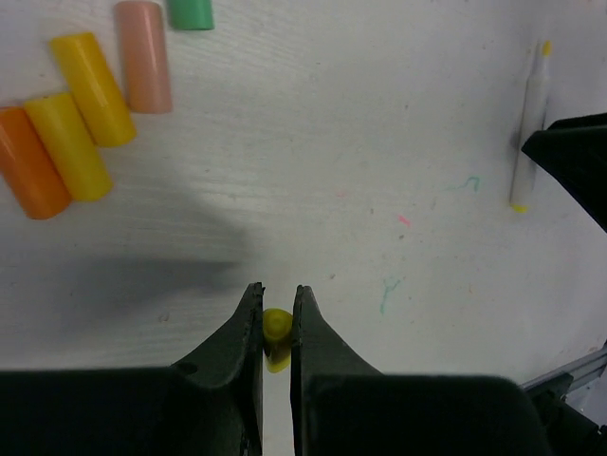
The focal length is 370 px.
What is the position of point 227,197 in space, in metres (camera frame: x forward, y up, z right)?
(0.147, 0.013, -0.033)

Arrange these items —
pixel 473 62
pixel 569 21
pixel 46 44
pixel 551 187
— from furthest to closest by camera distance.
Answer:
pixel 551 187
pixel 569 21
pixel 473 62
pixel 46 44

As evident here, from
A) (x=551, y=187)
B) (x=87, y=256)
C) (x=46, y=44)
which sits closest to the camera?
(x=46, y=44)

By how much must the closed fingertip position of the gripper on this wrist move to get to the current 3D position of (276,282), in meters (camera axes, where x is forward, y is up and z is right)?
(0.029, 0.000, -0.008)

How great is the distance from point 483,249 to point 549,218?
9.5 cm

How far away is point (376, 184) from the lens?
0.189 metres

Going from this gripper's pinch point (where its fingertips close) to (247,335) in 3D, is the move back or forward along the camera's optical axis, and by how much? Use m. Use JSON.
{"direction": "back", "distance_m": 0.054}

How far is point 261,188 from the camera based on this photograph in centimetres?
15.4

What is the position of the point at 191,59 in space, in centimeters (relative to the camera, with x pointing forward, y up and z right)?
(12.1, 5.7, -3.9)

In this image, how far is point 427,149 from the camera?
7.91 inches

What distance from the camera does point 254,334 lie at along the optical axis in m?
0.097

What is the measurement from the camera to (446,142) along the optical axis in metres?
0.208

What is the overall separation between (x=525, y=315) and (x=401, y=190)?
267 millimetres

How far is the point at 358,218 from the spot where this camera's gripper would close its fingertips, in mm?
63

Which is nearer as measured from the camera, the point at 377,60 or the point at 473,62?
the point at 377,60

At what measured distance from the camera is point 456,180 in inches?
8.91

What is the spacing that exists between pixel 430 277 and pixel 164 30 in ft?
0.684

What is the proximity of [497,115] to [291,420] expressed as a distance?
22.4cm

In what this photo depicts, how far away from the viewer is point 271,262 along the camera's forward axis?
0.171m

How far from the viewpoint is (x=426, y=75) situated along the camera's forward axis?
18.1cm

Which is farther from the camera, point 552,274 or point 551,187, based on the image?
point 552,274

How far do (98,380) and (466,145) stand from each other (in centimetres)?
22.6

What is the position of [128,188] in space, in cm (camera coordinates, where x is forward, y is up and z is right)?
(12.6, 1.4, -6.2)

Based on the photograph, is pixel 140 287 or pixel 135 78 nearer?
pixel 135 78

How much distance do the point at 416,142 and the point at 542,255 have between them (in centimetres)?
22.8

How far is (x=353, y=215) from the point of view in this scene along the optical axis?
0.618 ft

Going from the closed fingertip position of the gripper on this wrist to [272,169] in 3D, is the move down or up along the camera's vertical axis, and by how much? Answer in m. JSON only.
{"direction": "up", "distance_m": 0.050}
